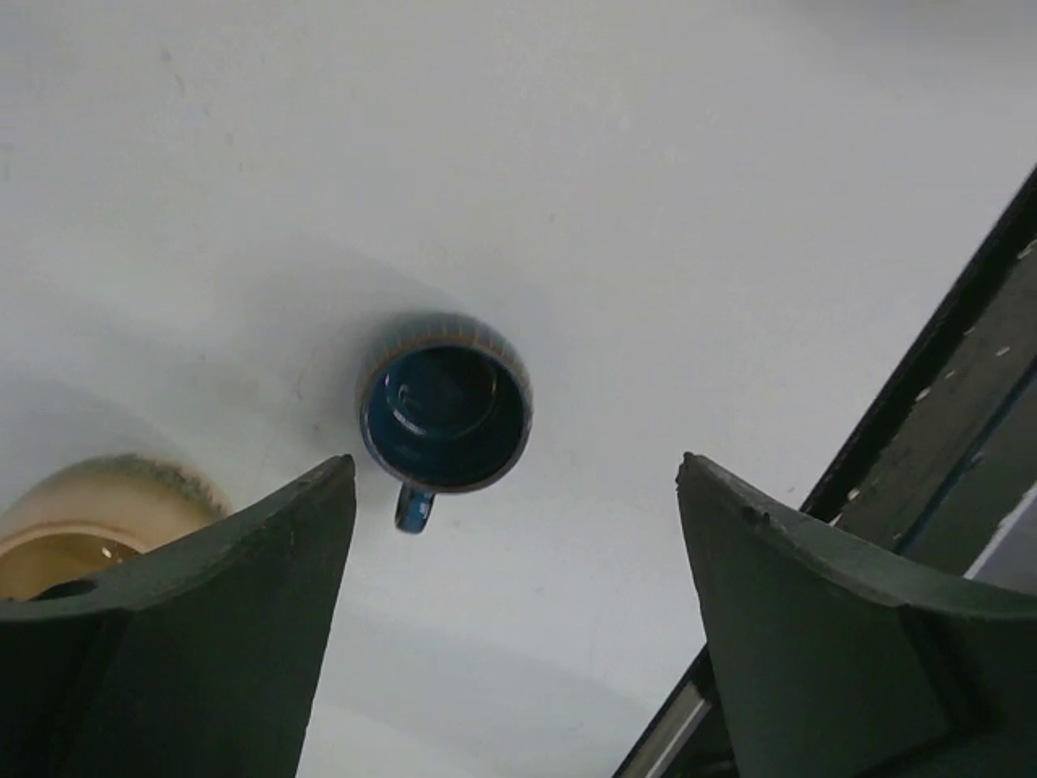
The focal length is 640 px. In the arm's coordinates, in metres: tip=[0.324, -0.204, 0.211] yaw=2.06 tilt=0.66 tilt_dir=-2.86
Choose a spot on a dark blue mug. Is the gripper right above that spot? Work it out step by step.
Dark blue mug: pixel (446, 402)
Going straight down, the gripper lands at: (464, 343)
Gap right in the image: about -0.010 m
Gap up in the image: about -0.032 m
Image right, in the arm's axes = (cos(yaw), sin(yaw)) = (cos(2.06), sin(2.06)) = (-0.470, 0.883)
Image up, in the arm's axes = (-sin(yaw), cos(yaw)) = (-0.883, -0.470)
Move = gap right * image right + gap up * image up = -0.010 * (-0.470, 0.883) + (-0.032) * (-0.883, -0.470) = (0.033, 0.006) m
Goal = tip + move = (0.324, -0.204) + (0.033, 0.006) = (0.357, -0.198) m
Length of the move = sqrt(0.033^2 + 0.006^2) = 0.034 m
Lined up (within 0.02 m)? 0.034 >= 0.02, so no
